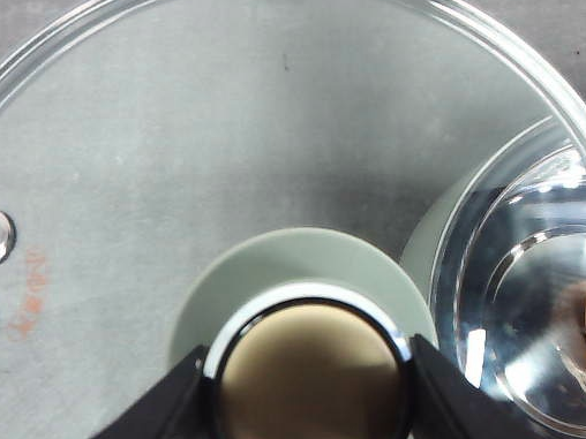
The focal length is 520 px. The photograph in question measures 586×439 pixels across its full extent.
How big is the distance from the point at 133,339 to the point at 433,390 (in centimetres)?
34.5

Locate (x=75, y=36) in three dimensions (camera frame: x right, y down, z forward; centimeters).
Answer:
(-6.1, -5.2, 15.2)

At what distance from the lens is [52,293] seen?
0.418m

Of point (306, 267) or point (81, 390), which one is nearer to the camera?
point (306, 267)

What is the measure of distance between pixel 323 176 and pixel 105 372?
0.734 ft

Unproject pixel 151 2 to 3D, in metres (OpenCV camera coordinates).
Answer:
(-0.040, -0.062, 0.153)

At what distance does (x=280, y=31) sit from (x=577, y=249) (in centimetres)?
29.1

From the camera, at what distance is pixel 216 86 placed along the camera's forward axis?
1.460 feet

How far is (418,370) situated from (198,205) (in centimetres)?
33.3

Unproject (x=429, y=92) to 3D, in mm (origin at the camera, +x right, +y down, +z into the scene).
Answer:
(112, -104, 427)

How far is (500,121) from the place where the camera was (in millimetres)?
416

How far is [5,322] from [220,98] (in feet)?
0.798

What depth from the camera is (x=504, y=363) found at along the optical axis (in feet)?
1.144

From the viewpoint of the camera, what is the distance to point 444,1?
15.9 centimetres

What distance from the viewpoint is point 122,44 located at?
46.1 cm

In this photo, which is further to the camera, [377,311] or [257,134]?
[257,134]

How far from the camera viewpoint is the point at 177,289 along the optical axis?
1.347 ft

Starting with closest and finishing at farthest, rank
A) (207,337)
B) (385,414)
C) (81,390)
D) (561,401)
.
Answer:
(385,414) → (207,337) → (561,401) → (81,390)

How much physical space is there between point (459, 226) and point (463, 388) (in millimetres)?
174

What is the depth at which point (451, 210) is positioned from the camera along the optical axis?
25.6 cm

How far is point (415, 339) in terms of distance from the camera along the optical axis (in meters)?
0.123

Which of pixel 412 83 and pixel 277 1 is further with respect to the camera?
pixel 277 1

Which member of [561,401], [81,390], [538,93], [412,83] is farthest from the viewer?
[412,83]
